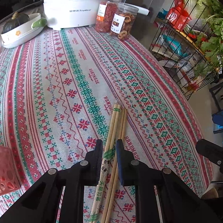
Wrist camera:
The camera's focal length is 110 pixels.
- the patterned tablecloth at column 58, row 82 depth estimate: 0.167 metres
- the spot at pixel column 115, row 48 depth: 0.242 metres
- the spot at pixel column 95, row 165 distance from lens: 0.076 metres
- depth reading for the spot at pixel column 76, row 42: 0.226 metres
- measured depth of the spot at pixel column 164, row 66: 0.397 metres
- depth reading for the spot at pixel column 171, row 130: 0.172 metres
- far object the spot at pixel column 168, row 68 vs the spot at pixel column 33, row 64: The spot at pixel column 168, row 68
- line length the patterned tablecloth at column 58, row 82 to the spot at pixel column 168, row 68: 0.437 metres
